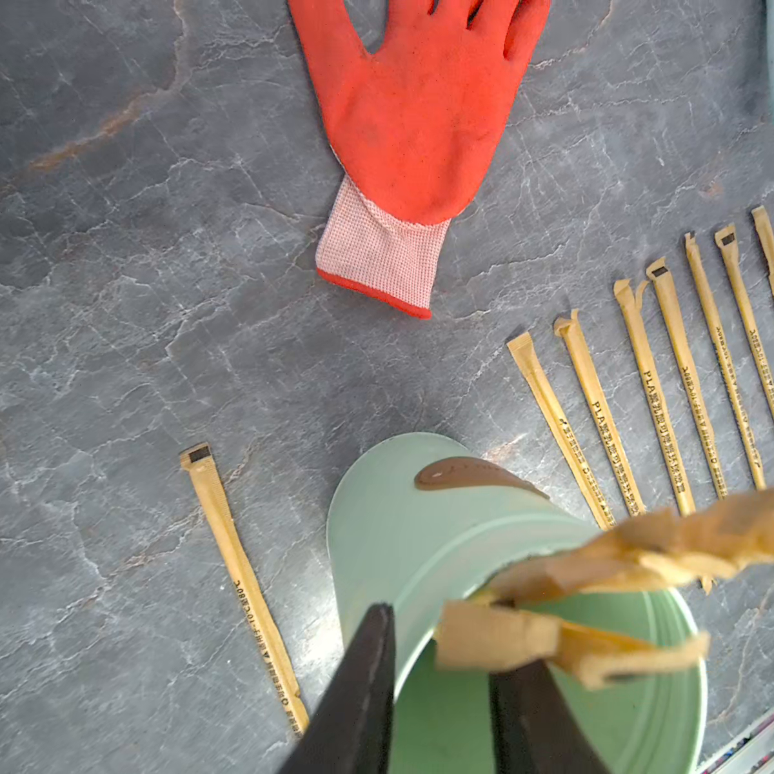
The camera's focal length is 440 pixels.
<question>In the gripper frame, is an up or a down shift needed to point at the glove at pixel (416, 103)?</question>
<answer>You'd move up.</answer>
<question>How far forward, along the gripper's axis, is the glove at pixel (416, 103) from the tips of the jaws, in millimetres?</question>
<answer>Around 215 millimetres forward.</answer>
